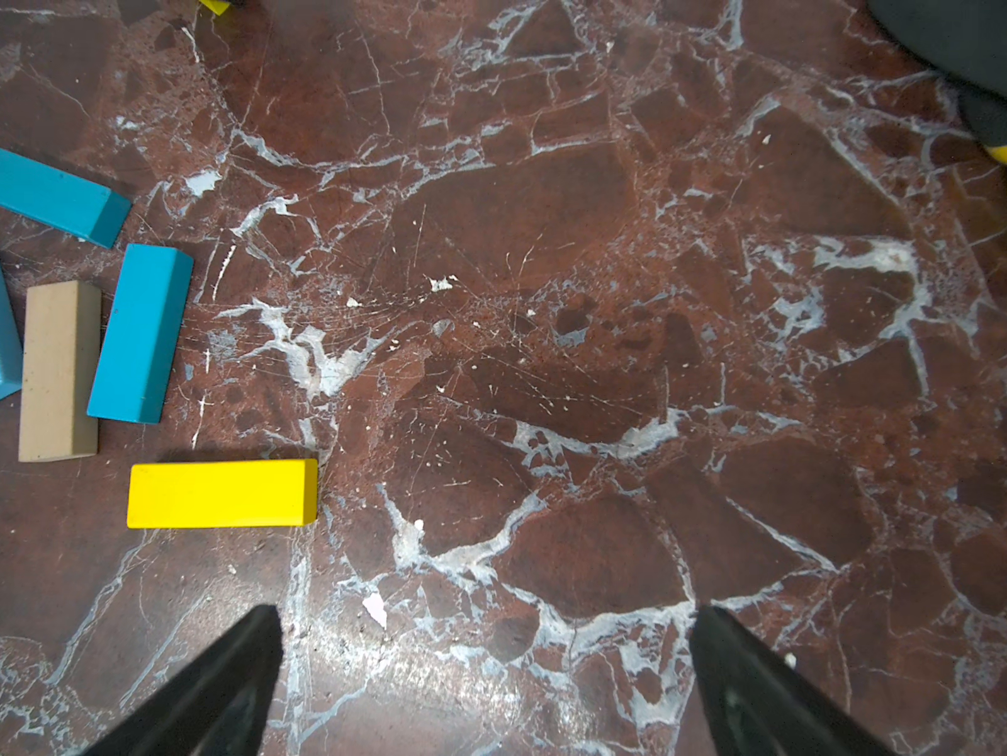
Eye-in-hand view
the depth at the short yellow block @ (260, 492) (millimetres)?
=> approx. 211 millimetres
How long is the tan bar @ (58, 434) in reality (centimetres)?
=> approx. 9.1 centimetres
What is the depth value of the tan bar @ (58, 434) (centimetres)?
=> approx. 22.3 centimetres
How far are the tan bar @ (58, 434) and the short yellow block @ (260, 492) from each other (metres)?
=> approx. 0.116 metres
